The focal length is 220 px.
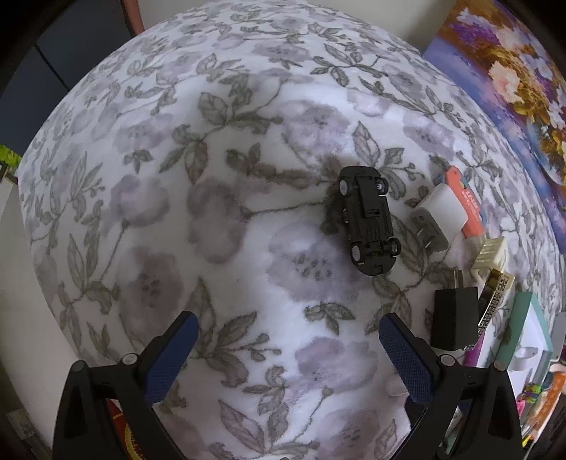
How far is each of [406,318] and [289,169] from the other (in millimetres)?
149

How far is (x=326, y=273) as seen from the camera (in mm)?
148

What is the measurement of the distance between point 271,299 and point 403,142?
7.47 inches

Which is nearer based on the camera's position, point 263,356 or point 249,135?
point 263,356

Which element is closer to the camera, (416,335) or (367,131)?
(416,335)

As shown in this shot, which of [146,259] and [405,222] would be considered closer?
[146,259]

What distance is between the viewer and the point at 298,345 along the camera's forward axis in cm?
13.9

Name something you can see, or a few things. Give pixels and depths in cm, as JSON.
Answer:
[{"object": "flowered blanket", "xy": [184, 212], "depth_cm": 14.6}, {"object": "white plug adapter", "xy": [437, 216], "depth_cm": 13.6}, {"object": "black toy car", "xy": [368, 219], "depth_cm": 13.4}]

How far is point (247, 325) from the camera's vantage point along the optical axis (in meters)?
0.139

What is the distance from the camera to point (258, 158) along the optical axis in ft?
0.516

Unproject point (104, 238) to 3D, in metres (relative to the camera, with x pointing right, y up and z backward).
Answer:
(-0.156, 0.009, -0.138)

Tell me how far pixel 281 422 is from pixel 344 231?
0.155m

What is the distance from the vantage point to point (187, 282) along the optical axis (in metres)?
0.140

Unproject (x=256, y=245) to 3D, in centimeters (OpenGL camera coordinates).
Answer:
(-2.1, 0.2, -14.7)

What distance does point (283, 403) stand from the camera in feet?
0.430

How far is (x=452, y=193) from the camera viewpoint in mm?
140

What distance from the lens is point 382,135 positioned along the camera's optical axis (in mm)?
172

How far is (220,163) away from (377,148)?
5.35 inches
